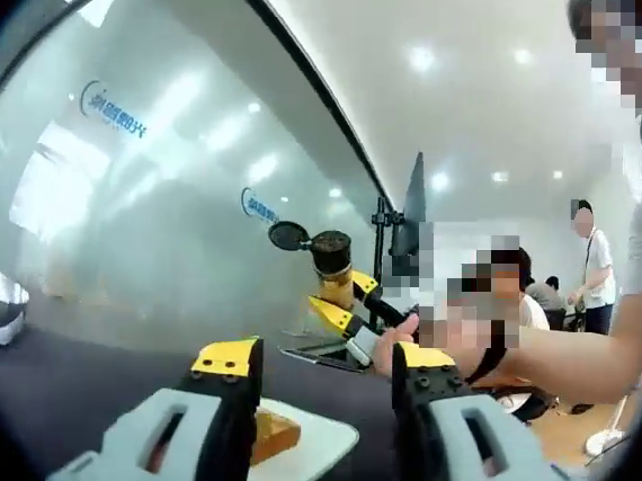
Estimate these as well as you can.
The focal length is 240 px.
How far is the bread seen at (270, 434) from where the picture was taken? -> Approx. 7.7 inches
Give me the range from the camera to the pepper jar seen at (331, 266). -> Approx. 8.8 inches
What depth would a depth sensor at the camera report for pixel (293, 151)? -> Approx. 44.4 inches
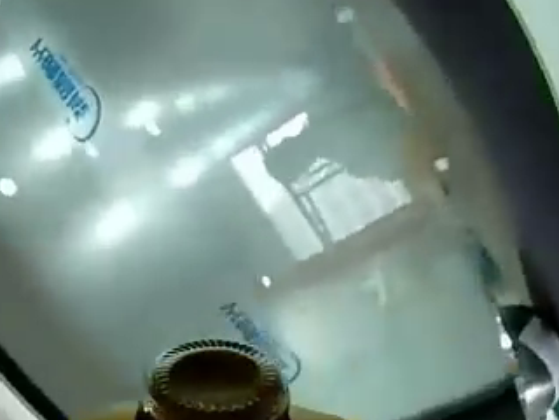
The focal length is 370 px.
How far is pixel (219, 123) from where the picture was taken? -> Approx. 23.3 inches
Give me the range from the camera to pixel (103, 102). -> Approx. 23.7 inches
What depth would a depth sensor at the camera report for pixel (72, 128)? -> Approx. 24.7 inches
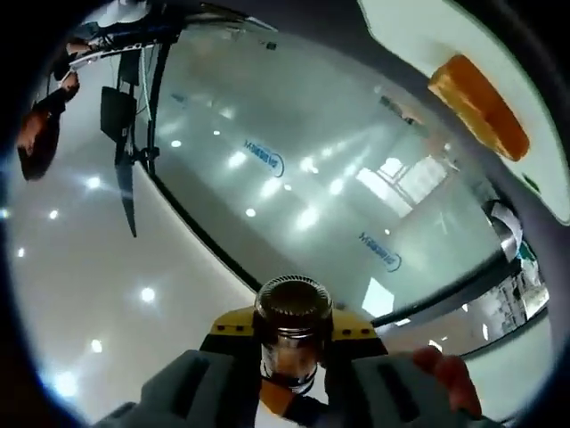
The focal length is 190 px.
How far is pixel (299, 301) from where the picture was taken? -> Approx. 3.5 inches
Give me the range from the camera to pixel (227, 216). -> Approx. 47.2 inches
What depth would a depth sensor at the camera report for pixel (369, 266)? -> Approx. 32.3 inches
